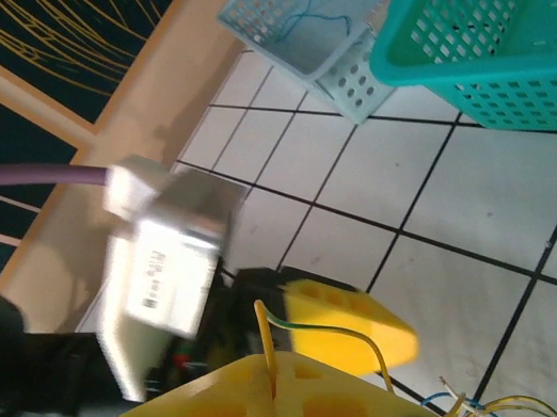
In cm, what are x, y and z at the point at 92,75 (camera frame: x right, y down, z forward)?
(-27.4, -19.6, 61.2)

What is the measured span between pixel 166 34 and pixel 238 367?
67.9cm

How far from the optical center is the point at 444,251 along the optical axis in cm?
30.1

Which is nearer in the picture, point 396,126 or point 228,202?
point 228,202

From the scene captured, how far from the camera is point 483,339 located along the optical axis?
0.258 m

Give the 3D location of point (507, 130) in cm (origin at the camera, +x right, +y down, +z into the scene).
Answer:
(16.7, -5.7, 31.3)

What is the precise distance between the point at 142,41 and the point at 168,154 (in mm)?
179

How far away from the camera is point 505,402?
0.236 meters

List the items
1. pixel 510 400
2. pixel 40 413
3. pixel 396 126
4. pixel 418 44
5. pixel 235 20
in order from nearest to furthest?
1. pixel 40 413
2. pixel 510 400
3. pixel 418 44
4. pixel 396 126
5. pixel 235 20

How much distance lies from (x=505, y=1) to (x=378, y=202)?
0.181m

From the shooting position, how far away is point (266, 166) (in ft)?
1.586

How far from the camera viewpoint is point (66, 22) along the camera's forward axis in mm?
577

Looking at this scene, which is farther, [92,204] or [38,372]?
[92,204]

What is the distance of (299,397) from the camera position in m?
0.070

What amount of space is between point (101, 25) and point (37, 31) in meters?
0.087

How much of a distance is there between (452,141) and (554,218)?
10.0cm

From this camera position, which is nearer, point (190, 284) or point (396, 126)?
point (190, 284)

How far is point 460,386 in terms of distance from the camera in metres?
0.254

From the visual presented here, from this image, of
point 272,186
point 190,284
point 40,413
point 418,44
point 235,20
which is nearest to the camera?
point 190,284

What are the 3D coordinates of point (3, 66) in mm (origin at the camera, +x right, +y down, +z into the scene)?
(-362, -187, 544)

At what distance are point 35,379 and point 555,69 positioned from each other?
259 mm

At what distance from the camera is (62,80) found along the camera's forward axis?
58.9 centimetres

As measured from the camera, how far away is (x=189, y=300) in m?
0.124
